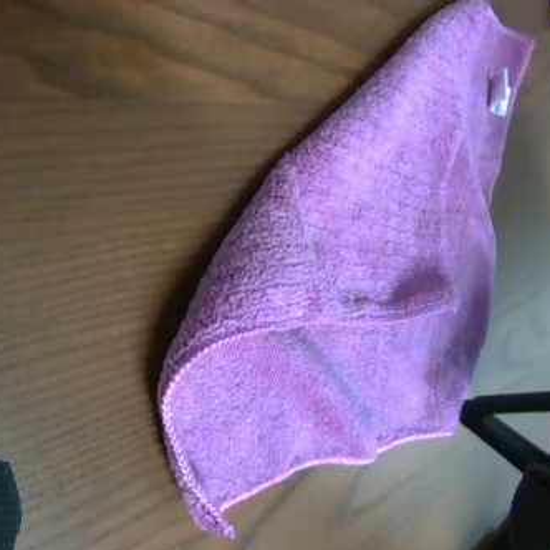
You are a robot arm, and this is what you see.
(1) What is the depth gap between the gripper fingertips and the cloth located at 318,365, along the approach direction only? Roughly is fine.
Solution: It's 0.15 m.
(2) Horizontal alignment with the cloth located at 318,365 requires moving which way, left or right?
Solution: Right for the cloth located at 318,365.
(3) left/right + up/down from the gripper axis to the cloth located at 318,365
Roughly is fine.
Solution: Shift 0.03 m right and 0.07 m down.
